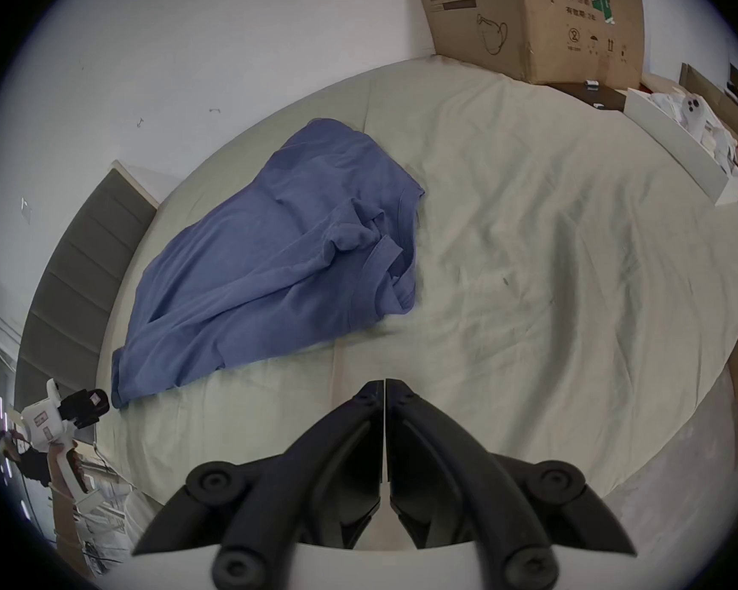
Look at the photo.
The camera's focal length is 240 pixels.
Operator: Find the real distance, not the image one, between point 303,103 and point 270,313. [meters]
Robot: 0.808 metres.
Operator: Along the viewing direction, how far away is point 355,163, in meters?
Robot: 0.288 metres.
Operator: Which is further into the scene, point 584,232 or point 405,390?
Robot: Point 584,232.
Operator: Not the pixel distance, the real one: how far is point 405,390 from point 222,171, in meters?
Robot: 0.760 metres.
